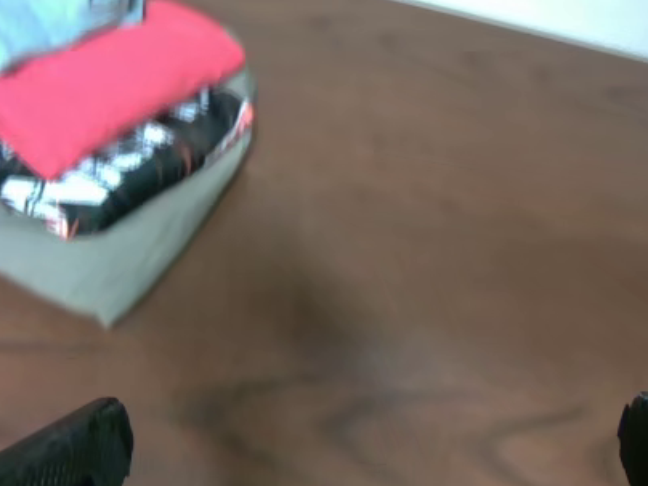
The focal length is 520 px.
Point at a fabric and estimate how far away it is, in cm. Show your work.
Location: (64, 103)
Edges: (69, 49), (112, 139)
Span in pixels = sqrt((112 - 69)**2 + (139 - 49)**2) = 100 px
True span ~ 6.9 cm
Distance from the camera = focal length * true span / span in pixels = 520 * 6.9 / 100 = 35.9 cm
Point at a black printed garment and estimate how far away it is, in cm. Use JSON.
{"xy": [79, 202], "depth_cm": 34.5}
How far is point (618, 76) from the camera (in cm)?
70.2
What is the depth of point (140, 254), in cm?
37.5
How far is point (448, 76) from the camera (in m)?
0.620
